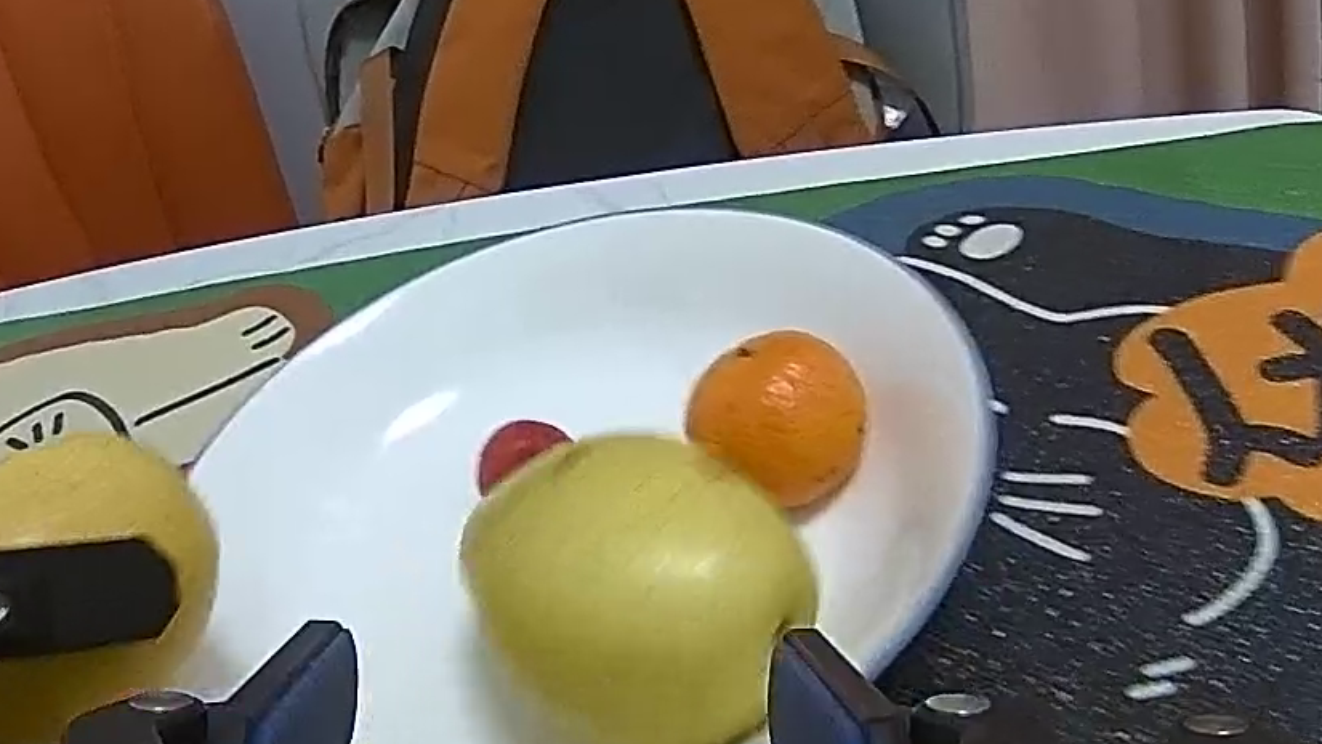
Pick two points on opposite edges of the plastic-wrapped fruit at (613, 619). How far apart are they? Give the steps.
True span ≈ 5.7 cm
Edge pixels: (530, 695), (756, 491)
Span in the image = √((756 - 530)² + (695 - 491)²) = 304 px
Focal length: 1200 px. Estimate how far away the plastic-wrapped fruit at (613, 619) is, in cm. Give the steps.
Depth = focal length · true span / span in the image = 1200 · 5.7 / 304 = 22.5 cm
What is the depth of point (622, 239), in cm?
35.0
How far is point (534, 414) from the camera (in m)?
0.34
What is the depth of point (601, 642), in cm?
21.0
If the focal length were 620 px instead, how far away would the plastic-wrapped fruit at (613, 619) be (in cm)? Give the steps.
Depth = focal length · true span / span in the image = 620 · 5.7 / 304 = 11.6 cm
